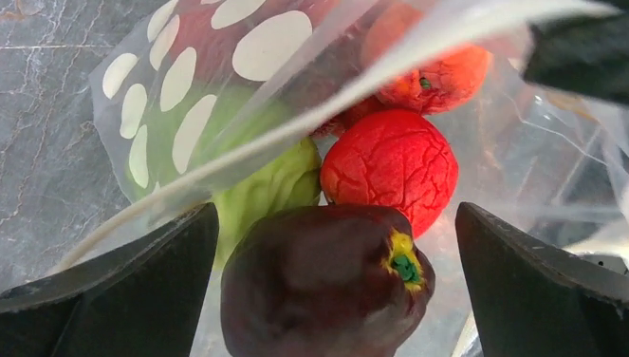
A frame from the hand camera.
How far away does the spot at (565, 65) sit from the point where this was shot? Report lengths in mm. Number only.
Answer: 59
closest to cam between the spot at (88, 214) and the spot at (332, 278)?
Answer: spot at (332, 278)
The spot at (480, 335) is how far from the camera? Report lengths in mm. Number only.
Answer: 123
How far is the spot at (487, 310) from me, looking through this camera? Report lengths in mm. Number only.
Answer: 117
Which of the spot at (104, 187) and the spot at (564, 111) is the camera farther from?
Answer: spot at (564, 111)
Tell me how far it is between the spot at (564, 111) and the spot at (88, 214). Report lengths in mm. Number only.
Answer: 378
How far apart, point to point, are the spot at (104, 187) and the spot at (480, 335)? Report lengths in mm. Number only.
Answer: 244
